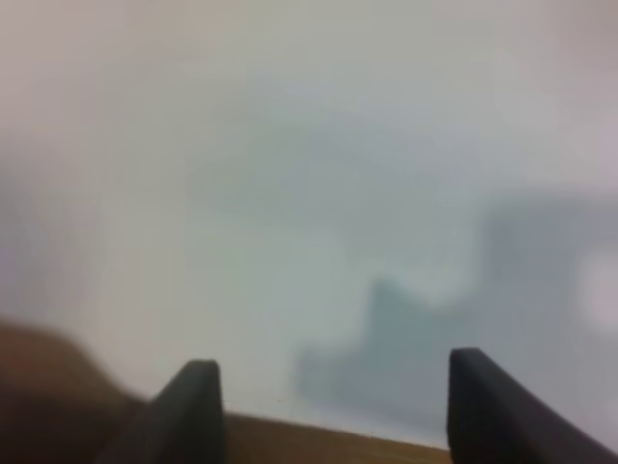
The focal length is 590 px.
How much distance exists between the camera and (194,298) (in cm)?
33.6

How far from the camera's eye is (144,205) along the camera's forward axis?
0.351 m

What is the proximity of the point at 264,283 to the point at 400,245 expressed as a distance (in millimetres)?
82

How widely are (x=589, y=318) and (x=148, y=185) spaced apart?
0.264 meters

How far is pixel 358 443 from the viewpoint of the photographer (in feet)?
1.029

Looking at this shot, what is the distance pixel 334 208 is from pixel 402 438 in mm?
133

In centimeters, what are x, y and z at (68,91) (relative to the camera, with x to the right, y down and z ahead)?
(-15.1, -8.8, 36.8)

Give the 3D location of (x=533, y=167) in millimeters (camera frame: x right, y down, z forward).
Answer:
(131, -38, 350)

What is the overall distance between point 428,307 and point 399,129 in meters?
0.110

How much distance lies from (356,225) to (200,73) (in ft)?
0.452

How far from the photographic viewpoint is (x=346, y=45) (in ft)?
1.229

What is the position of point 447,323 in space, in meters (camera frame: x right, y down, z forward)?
(0.076, 0.051, 0.331)

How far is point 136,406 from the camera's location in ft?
1.048

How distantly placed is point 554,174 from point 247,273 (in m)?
0.189

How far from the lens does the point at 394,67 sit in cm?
36.9

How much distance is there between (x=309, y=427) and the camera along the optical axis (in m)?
0.316

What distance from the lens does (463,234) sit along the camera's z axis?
342mm

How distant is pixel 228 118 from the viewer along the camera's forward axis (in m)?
0.364
